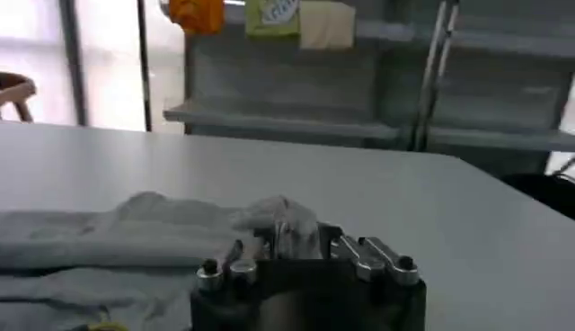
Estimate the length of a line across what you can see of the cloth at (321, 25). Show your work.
True span ≈ 18.9 cm
Edges: (300, 25), (354, 25)
Span in pixels = 354 - 300 = 54 px
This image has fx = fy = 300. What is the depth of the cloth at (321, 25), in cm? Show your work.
Depth = focal length · true span / span in pixels = 300 · 18.9 / 54 = 105.0 cm
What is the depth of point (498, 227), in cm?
34.7
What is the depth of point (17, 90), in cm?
130.2
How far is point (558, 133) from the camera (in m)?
1.45
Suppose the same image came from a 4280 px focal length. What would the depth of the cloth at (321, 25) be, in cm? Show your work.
Depth = focal length · true span / span in pixels = 4280 · 18.9 / 54 = 1498.0 cm
